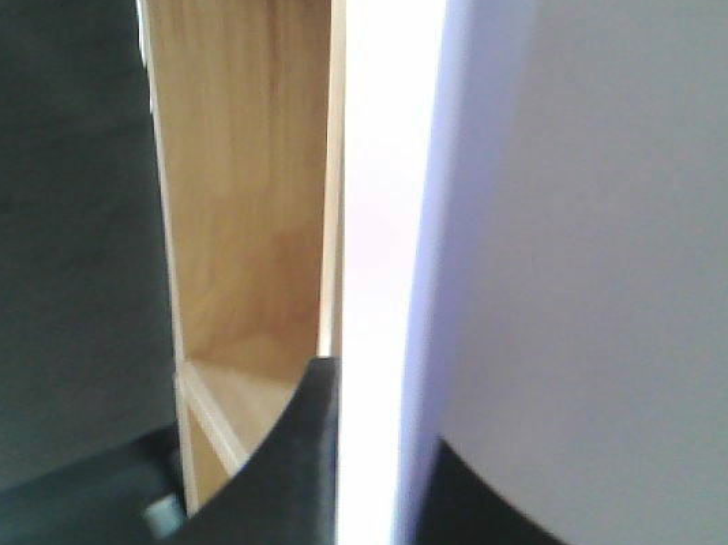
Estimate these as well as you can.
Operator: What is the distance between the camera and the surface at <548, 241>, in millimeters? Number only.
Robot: 162
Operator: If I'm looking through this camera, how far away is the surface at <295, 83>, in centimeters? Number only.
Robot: 64.0
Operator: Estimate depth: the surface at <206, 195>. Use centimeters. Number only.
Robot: 64.4
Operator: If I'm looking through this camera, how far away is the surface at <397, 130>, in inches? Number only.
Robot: 2.5
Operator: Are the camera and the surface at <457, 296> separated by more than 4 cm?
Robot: Yes.
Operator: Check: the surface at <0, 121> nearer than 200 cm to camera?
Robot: Yes.
